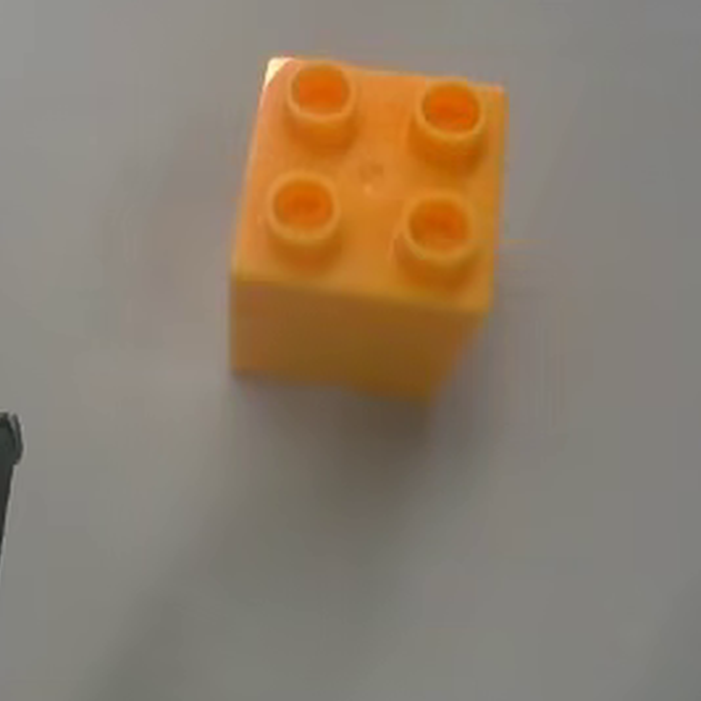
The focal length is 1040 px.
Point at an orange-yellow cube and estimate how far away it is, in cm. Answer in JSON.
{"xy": [363, 255], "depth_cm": 12.1}
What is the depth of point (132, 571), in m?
0.141
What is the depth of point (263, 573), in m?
0.141
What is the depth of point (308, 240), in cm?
11.7
